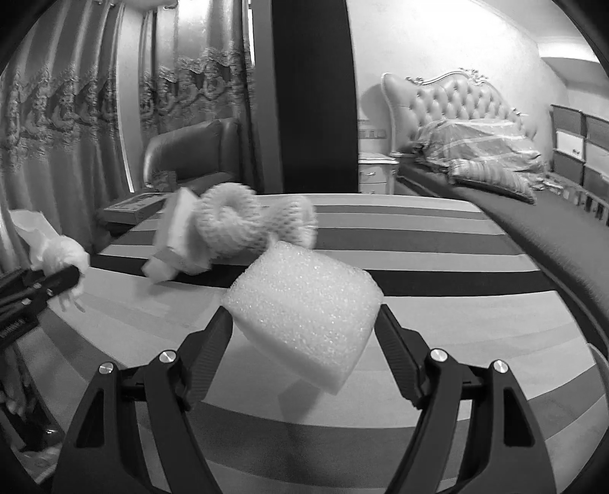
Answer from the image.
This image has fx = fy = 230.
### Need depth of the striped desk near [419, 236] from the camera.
The camera is 303 mm from the striped desk near [419, 236].

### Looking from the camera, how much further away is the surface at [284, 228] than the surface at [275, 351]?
Estimated 151 mm.

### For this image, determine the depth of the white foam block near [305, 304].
It's about 102 mm away.

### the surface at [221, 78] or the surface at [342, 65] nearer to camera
That's the surface at [342, 65].

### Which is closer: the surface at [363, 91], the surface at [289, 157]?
It looks like the surface at [289, 157] is nearer.

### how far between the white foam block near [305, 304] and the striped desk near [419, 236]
The distance is about 262 mm.

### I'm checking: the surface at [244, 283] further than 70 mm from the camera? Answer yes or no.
yes

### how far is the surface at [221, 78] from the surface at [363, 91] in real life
~1119 mm

